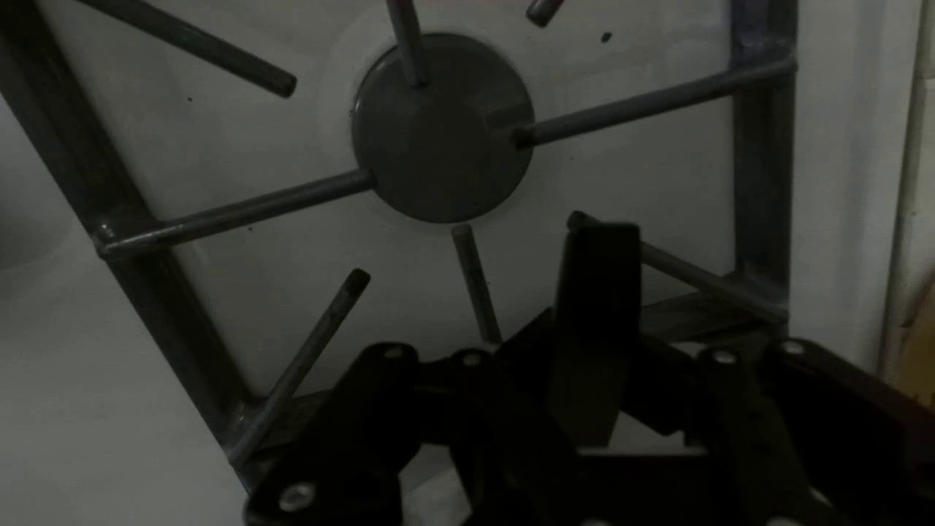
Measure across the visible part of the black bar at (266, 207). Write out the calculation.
True size: about 9.9 cm
Edge pixels: (98, 253), (373, 178)
Size in pixels = sqrt((373 - 98)^2 + (253 - 178)^2) = 285 px
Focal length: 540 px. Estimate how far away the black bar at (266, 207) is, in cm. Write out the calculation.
Depth = focal length * true size / size in pixels = 540 * 9.9 / 285 = 18.8 cm
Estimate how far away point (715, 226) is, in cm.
23.4
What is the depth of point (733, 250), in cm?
24.0
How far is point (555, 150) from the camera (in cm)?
21.5
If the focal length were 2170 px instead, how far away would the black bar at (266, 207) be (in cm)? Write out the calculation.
Depth = focal length * true size / size in pixels = 2170 * 9.9 / 285 = 75.4 cm
